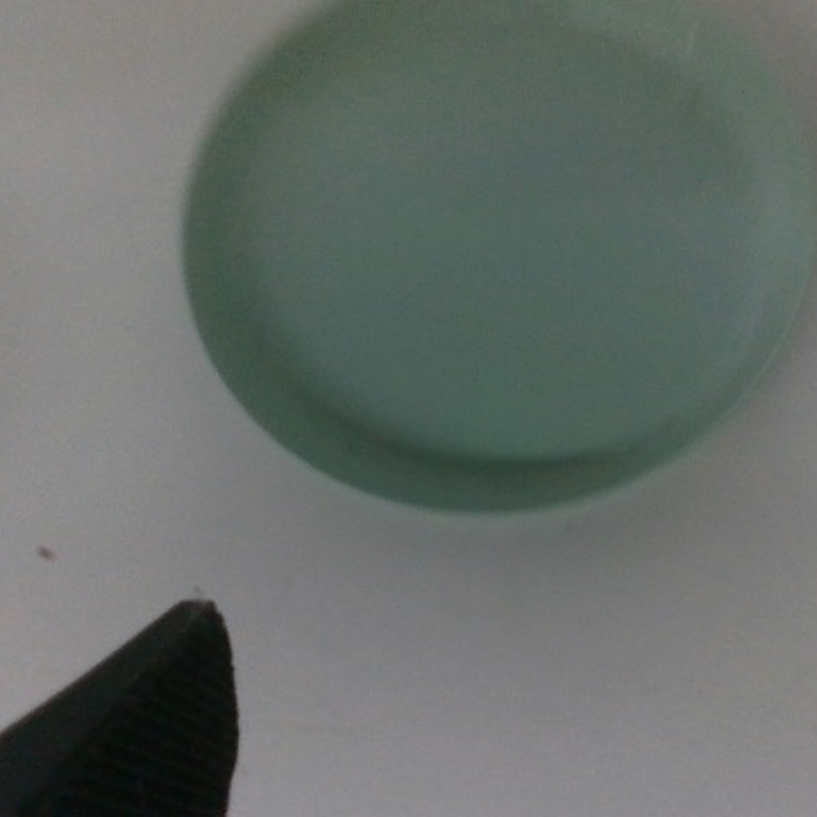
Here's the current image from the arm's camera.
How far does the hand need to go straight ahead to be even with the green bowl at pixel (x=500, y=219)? 8.9 in.
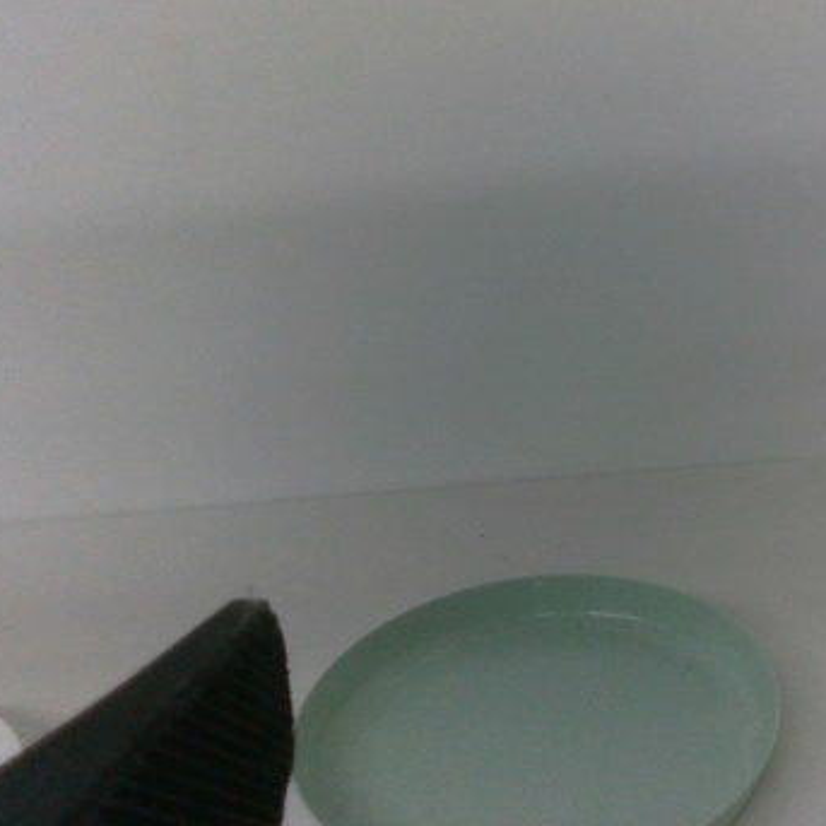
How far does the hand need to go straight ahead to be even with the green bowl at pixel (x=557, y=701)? 11.1 in.
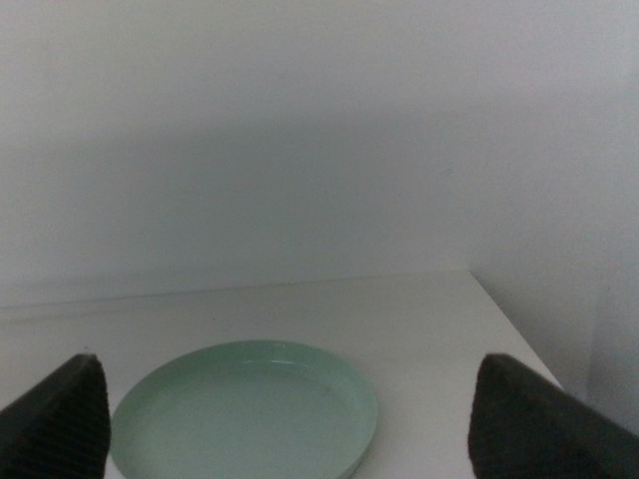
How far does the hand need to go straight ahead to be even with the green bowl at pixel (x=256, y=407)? 11.2 in.
